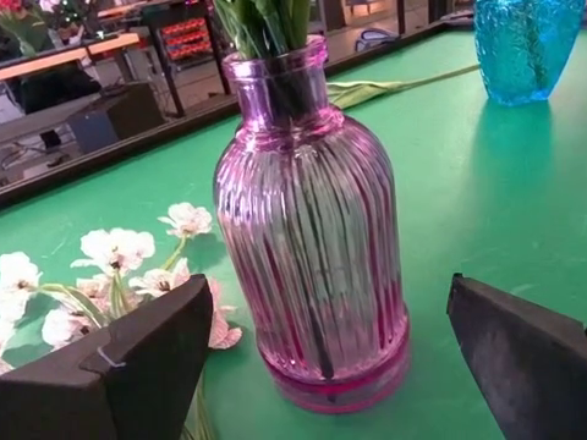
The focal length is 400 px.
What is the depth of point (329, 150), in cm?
10.9
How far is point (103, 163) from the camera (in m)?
0.446
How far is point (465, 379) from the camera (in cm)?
15.5
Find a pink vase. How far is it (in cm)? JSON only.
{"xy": [303, 190], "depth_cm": 10.9}
